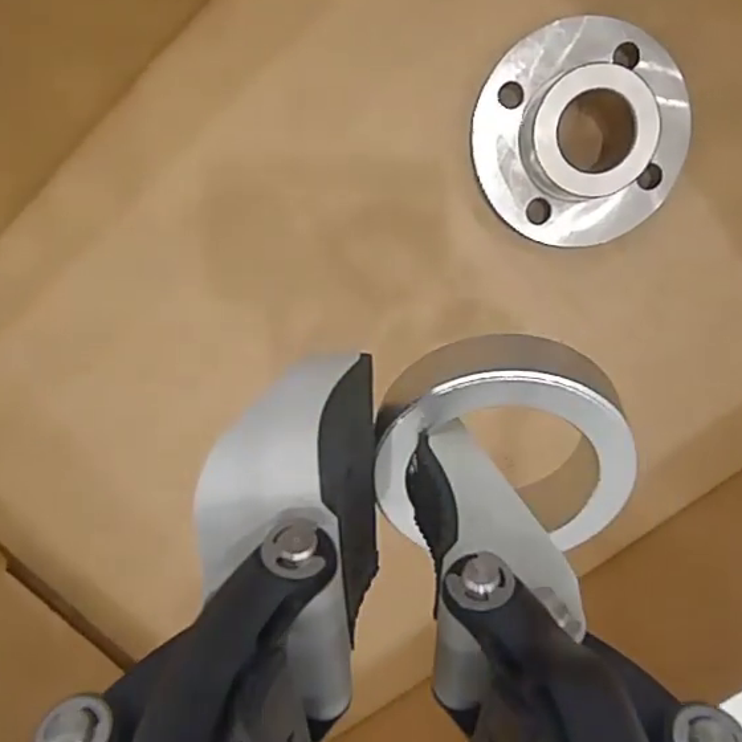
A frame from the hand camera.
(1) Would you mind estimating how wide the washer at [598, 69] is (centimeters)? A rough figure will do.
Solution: Just about 6 centimeters.
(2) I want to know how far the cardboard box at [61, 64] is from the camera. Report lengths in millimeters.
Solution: Approximately 151 millimeters.
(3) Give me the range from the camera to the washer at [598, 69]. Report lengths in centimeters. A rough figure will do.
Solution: About 14 centimeters from the camera.
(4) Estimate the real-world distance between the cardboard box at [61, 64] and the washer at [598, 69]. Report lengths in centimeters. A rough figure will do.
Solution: approx 13 centimeters
